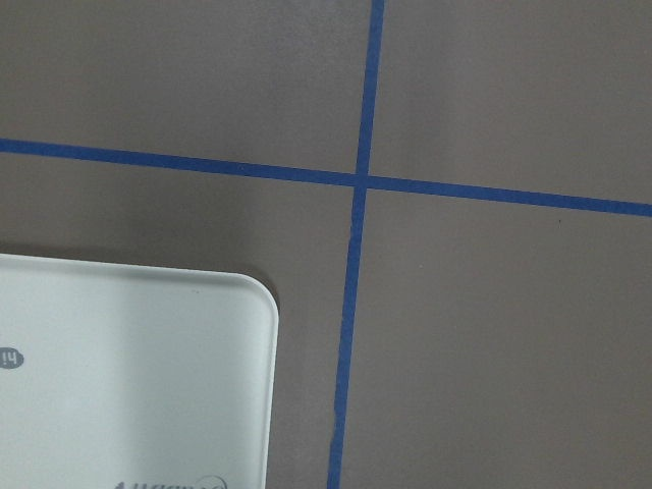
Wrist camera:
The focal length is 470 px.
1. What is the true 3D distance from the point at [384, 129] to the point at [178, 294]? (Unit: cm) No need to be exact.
I get 20 centimeters.
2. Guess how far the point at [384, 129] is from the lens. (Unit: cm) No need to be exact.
Looks like 37 centimeters.
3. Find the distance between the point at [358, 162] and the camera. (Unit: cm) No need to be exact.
Approximately 37 centimeters.
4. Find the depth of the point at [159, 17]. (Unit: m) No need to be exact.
The depth is 0.36 meters.
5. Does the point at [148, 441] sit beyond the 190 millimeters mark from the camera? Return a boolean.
True
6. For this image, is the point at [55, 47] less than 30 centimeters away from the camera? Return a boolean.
False
